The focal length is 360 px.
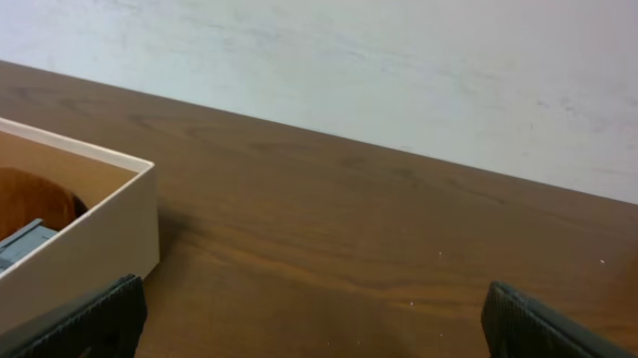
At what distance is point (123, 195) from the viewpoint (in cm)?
23.1

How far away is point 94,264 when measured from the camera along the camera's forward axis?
8.54 inches

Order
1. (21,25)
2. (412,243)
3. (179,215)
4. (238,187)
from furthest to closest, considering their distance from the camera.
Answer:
(21,25) → (238,187) → (412,243) → (179,215)

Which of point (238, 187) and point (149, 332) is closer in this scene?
point (149, 332)

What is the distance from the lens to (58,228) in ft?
0.806

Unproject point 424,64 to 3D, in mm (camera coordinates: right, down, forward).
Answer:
(162, -176, 548)

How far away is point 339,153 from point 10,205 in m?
0.414

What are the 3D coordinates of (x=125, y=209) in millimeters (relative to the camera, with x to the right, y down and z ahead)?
(-132, 20, 236)

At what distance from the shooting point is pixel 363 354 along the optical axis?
0.275m

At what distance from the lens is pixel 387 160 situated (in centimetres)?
57.8

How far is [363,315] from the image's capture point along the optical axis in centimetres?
30.6

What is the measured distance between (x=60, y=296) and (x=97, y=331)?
0.511 feet

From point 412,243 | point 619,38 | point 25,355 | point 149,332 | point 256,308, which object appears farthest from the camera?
point 619,38

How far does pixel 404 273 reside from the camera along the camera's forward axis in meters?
0.362

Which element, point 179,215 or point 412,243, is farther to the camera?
point 412,243

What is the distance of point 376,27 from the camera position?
0.530 m

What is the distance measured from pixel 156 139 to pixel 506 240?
19.08 inches

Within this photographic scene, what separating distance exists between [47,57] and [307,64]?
47.4 centimetres

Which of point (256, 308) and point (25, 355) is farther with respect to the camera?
point (256, 308)

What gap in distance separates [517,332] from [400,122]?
1.768ft

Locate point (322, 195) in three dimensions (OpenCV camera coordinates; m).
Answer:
(0.004, 0.021, 0.453)

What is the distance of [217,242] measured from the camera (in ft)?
1.133

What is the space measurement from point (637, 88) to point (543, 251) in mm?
307
